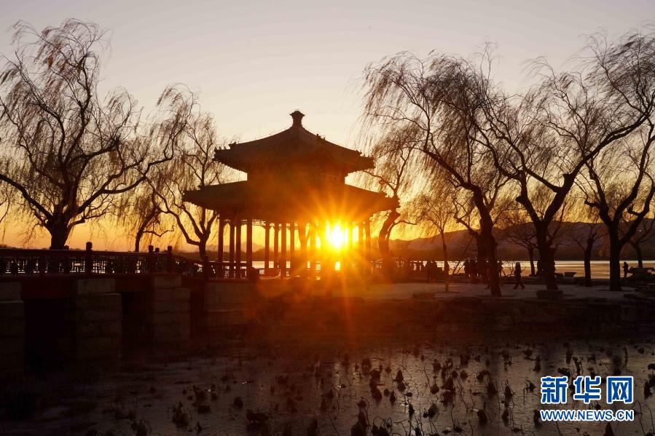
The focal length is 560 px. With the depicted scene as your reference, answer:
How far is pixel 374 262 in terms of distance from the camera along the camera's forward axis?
116 feet

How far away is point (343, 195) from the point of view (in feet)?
88.1

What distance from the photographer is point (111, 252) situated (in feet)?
50.9

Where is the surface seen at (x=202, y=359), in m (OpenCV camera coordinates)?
(-3.02, 3.40, 13.60)

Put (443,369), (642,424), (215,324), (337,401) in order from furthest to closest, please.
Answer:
(215,324) > (443,369) > (337,401) > (642,424)

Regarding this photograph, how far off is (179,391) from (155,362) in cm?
348

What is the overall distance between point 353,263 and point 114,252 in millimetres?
17011

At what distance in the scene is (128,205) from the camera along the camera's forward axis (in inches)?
1093

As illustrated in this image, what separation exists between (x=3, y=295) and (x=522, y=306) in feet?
48.7

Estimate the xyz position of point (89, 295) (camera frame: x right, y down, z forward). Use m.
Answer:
(-6.04, 1.98, 14.38)

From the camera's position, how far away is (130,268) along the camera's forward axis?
16.1 metres

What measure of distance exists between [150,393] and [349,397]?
3.58 meters

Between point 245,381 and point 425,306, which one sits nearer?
point 245,381

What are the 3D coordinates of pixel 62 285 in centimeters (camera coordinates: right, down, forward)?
(-670, 171, 1427)

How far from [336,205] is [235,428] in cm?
1917

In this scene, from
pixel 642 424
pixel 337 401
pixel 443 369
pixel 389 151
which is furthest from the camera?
pixel 389 151

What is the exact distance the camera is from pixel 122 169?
23.3m

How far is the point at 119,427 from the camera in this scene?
7.99m

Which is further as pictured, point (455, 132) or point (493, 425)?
point (455, 132)

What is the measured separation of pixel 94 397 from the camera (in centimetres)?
993

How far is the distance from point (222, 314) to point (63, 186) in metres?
8.39

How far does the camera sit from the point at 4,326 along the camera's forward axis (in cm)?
1195

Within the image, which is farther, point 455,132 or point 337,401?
point 455,132
